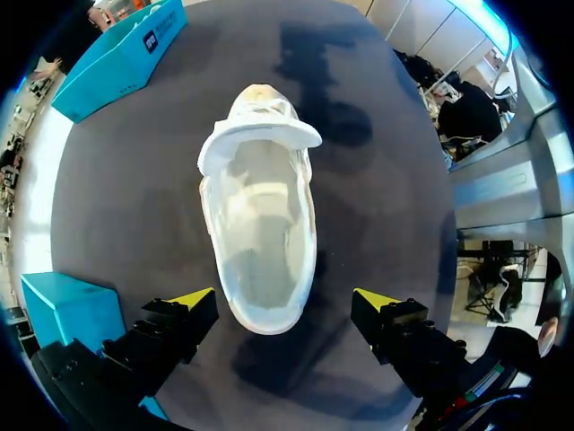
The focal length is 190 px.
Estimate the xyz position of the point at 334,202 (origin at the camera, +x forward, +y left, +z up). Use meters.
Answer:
(0.251, -0.066, 0.024)

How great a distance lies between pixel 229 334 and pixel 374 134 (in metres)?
0.381

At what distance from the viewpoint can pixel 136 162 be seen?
0.230 meters

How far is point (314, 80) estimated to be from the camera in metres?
0.273

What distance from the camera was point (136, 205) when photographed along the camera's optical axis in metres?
0.224

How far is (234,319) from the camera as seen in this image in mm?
223

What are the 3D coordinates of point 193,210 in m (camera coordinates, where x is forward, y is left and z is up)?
(0.233, 0.123, 0.013)

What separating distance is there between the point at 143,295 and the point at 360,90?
1.687 ft

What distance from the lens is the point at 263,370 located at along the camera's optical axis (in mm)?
217

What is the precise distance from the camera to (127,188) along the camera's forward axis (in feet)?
0.737

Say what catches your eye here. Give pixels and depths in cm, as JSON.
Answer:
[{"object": "shoe", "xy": [259, 224], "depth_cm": 23.3}]

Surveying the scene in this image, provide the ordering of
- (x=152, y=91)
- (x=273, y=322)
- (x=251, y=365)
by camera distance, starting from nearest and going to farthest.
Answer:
(x=273, y=322)
(x=251, y=365)
(x=152, y=91)

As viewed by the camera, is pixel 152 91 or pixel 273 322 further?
pixel 152 91

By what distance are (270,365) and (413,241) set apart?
0.296 m

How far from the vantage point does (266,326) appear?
11.3 centimetres

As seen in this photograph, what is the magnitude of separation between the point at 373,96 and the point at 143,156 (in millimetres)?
426

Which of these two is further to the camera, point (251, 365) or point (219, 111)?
point (219, 111)

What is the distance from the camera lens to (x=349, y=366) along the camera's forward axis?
0.229 m
